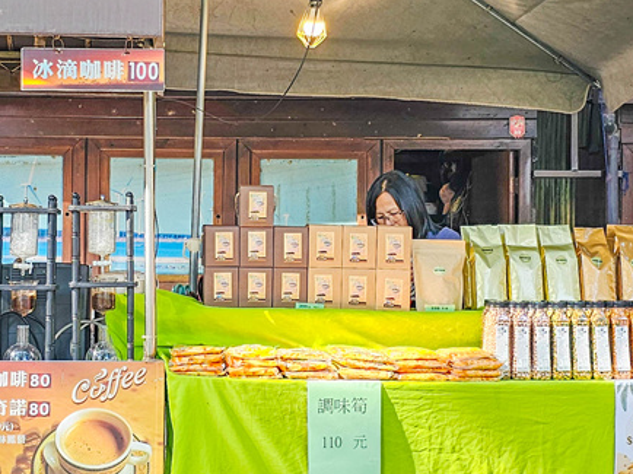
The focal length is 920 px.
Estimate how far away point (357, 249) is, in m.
4.789
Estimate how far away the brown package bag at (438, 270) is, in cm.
480.9
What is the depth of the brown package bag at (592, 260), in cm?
487.1
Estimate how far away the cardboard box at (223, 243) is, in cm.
487.9
